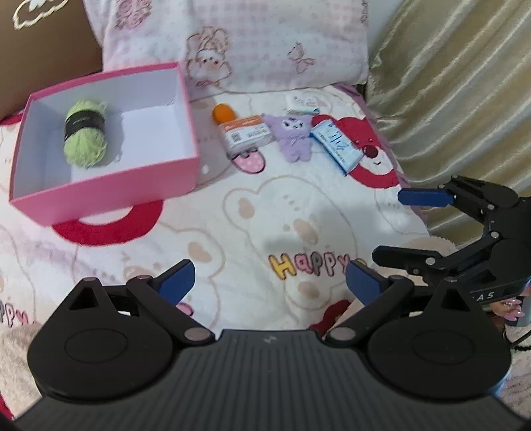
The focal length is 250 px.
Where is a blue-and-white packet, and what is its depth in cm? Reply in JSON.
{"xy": [327, 133], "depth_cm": 50.4}
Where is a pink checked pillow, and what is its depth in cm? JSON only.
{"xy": [238, 45], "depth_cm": 42.4}
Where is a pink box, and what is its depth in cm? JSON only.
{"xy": [148, 123], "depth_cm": 41.1}
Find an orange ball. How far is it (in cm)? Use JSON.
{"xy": [222, 112], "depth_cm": 43.3}
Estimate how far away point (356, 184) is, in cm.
50.1
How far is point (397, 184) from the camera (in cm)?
54.0
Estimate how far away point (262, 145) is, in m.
0.466
